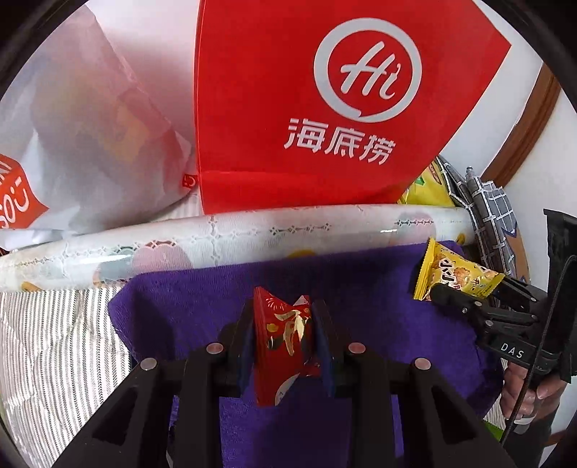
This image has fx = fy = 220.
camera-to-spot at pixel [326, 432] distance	11.8cm
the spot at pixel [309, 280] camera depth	16.1cm
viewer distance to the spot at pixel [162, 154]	15.9cm
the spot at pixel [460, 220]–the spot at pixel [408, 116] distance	19.3cm
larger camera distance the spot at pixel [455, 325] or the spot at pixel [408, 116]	the spot at pixel [455, 325]
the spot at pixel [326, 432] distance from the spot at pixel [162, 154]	25.8cm
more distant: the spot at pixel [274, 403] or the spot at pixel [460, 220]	the spot at pixel [460, 220]
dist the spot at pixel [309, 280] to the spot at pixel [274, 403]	9.1cm
